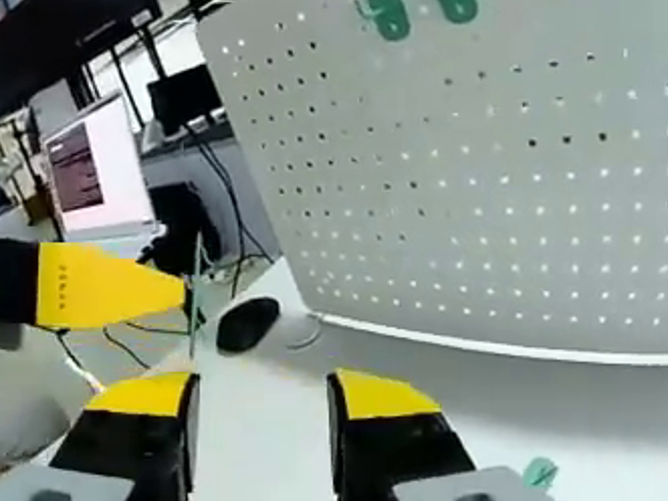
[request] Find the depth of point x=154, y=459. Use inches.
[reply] About 2.6 inches.
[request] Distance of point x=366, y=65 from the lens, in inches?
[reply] Point x=366, y=65 sits about 11.8 inches away.
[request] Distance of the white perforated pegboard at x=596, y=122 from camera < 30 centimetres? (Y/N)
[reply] Y
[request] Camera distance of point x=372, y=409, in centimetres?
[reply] The depth is 9.5 centimetres.
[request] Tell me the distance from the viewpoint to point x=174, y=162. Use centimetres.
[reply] Roughly 263.7 centimetres from the viewpoint.
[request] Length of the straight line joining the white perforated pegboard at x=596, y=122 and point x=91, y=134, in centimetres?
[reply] Looks like 75.0 centimetres.
